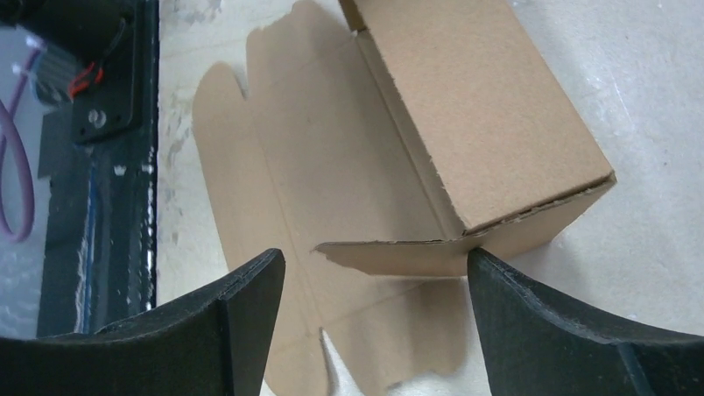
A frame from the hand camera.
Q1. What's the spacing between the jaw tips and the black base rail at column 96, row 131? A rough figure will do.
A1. approximately 12in

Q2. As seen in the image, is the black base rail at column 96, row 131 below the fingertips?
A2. no

